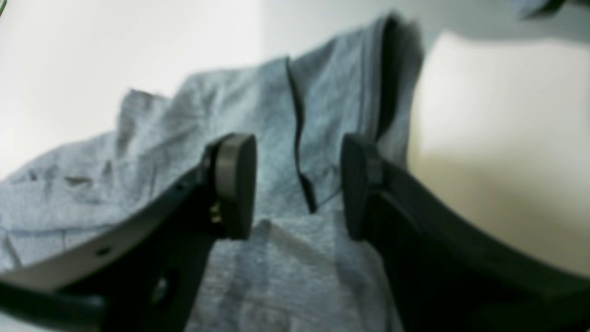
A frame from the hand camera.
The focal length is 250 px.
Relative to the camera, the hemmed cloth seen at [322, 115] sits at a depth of 17 cm.
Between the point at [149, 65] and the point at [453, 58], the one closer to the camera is the point at [453, 58].
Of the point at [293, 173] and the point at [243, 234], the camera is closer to the point at [243, 234].
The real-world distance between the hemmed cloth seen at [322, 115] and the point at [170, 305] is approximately 14 cm.
